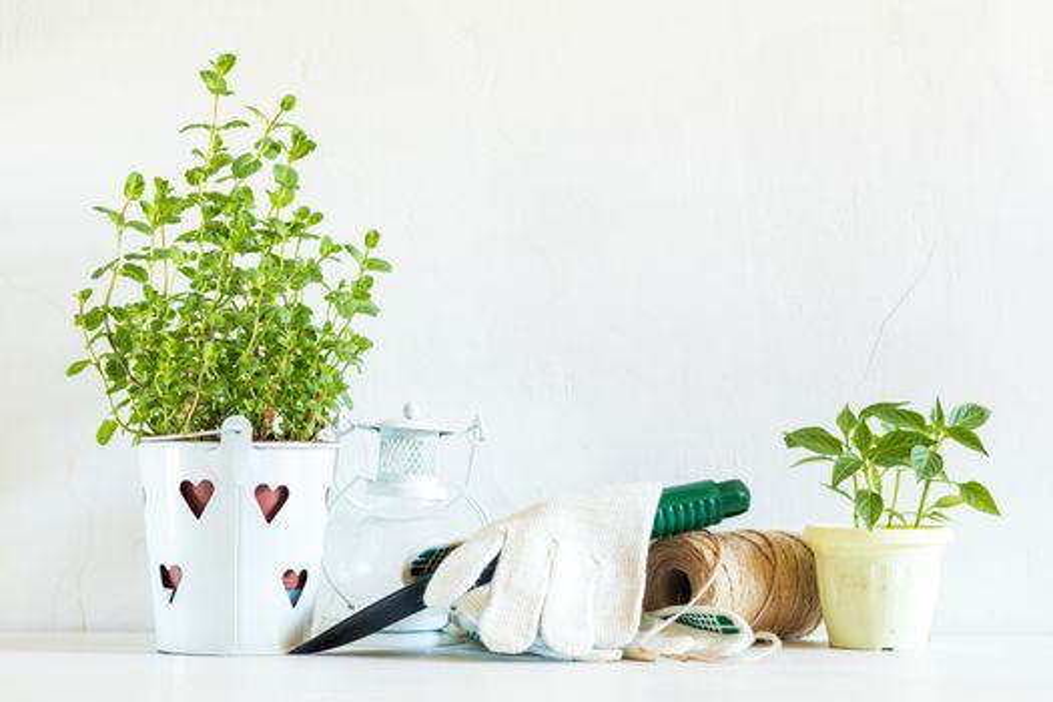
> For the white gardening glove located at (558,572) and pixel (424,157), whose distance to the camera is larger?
pixel (424,157)
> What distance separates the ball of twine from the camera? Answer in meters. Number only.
1.41
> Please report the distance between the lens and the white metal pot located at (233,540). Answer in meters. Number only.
1.36
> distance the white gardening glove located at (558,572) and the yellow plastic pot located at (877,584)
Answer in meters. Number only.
0.22
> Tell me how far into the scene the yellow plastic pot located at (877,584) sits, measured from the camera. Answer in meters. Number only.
1.41
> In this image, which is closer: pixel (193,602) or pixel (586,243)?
pixel (193,602)
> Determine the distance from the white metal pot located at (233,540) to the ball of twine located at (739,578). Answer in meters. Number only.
0.32
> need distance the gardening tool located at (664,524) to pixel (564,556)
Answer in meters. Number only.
0.09
